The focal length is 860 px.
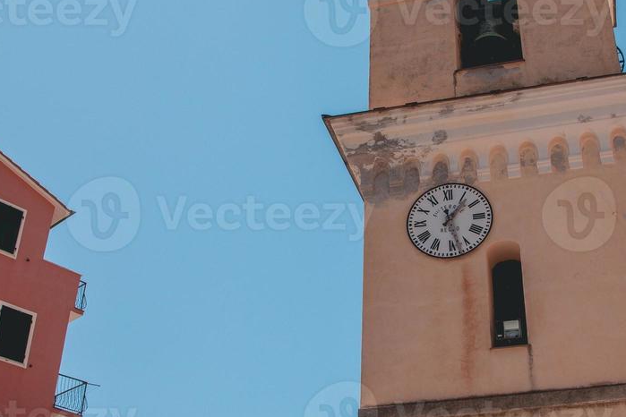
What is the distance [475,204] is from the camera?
487 inches

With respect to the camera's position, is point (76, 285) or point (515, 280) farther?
point (76, 285)

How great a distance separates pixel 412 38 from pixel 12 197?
14.0 m

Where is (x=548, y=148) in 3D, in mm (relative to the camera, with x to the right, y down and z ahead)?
(3455, -876, 12366)

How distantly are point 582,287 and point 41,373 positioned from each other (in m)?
16.1

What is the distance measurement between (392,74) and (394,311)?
4.30m

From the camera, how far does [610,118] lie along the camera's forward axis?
12135 mm

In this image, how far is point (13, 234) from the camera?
23.8 metres

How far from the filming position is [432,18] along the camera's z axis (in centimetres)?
1460

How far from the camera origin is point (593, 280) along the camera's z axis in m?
11.2

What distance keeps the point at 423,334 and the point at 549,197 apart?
2.69m

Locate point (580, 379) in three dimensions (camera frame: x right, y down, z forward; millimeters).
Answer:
(3391, 2168, 10545)

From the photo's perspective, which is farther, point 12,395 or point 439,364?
point 12,395

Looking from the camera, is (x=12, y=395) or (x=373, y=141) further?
(x=12, y=395)

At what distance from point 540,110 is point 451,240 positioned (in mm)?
2376

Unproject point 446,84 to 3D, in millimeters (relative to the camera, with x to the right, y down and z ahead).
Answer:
(2158, -1990, 13759)

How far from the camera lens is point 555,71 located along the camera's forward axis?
13175mm

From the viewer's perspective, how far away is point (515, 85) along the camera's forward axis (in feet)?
43.8

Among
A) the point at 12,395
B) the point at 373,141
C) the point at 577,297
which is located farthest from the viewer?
the point at 12,395

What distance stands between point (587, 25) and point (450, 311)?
5.32 metres

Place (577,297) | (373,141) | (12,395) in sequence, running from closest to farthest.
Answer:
(577,297) → (373,141) → (12,395)

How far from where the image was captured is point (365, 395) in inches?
450

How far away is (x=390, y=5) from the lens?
15.0 meters
